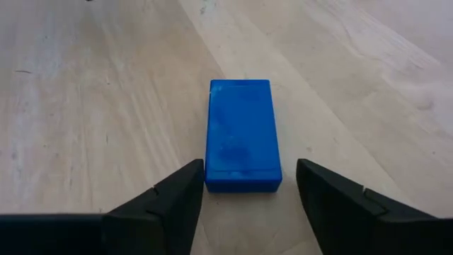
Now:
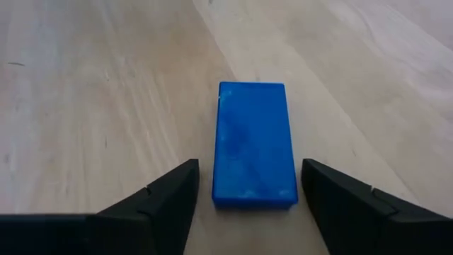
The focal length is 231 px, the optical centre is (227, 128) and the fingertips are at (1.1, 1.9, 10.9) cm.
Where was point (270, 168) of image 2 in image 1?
[256, 153]
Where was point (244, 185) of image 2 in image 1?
[234, 168]
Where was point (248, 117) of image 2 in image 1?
[236, 111]
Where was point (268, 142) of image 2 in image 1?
[255, 132]
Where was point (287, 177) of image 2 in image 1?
[272, 162]
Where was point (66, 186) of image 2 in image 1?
[70, 180]
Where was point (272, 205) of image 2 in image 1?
[260, 186]
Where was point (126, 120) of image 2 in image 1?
[125, 119]
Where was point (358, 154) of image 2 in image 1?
[340, 143]
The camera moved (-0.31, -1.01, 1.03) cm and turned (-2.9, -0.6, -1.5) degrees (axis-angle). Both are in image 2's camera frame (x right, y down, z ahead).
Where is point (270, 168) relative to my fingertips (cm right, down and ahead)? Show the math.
In image 1: (256, 153)
Lens distortion: small
With the camera's turn undone = (256, 153) rotated by (2.9, 0.6, 1.5) degrees = (258, 142)
Shift in y = 142 - 168 = -26 px
Pixels from centre = 142 - 128 = 14 px
Depth = (focal length * move down - pixels from centre * move ahead) / shift = (231 * (-1.01) - 14 * 1.03) / (-26) = (-233.31 - 14.42) / (-26) = -247.73 / (-26) = 9.5 cm
Right of the camera = (x - centre x) * depth / focal length = (270 - 227) * 9.5 / 231 = 1.8 cm
Down from the camera = (y - centre y) * depth / focal length = (168 - 128) * 9.5 / 231 = 1.6 cm
Offset = (right, down, depth) - fingertips = (1.8, 1.6, 9.5) - (1.1, 1.9, 10.9) = (0.7, -0.3, -1.4) cm
Would closing now pinch that exact spot? yes
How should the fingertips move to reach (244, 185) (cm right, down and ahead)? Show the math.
In image 1: (234, 168)
Lens distortion: small
With the camera's turn undone = (234, 168) rotated by (2.9, 0.6, 1.5) degrees = (235, 156)
Shift in y = 156 - 185 = -29 px
Pixels from centre = 156 - 128 = 28 px
Depth = (focal length * move down - pixels from centre * move ahead) / shift = (231 * (-1.01) - 28 * 1.03) / (-29) = (-233.31 - 28.84) / (-29) = -262.15 / (-29) = 9.0 cm
Right of the camera = (x - centre x) * depth / focal length = (244 - 227) * 9.0 / 231 = 0.7 cm
Down from the camera = (y - centre y) * depth / focal length = (185 - 128) * 9.0 / 231 = 2.2 cm
Offset = (right, down, depth) - fingertips = (0.7, 2.2, 9.0) - (1.1, 1.9, 10.9) = (-0.4, 0.3, -1.9) cm
Would closing now pinch that exact spot? yes
